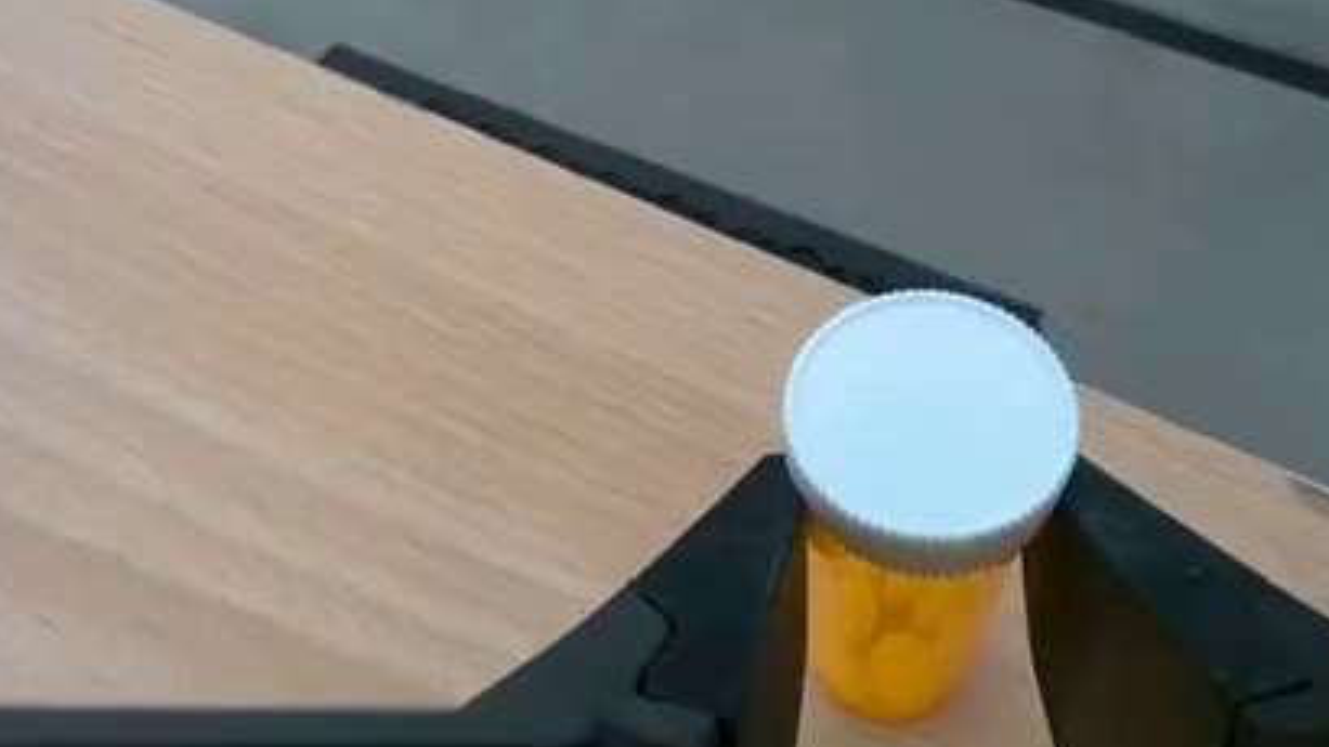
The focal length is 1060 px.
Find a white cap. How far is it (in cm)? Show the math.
Pixel: (934, 417)
Opposite edges: (787, 433), (1077, 433)
Apparent size = 1077 - 787 = 290 px
True size ≈ 2.6 cm
Distance from the camera = focal length * true size / apparent size = 1060 * 2.6 / 290 = 9.5 cm
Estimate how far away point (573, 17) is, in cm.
161.8
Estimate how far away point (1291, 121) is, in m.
1.526
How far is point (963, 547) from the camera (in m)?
0.090
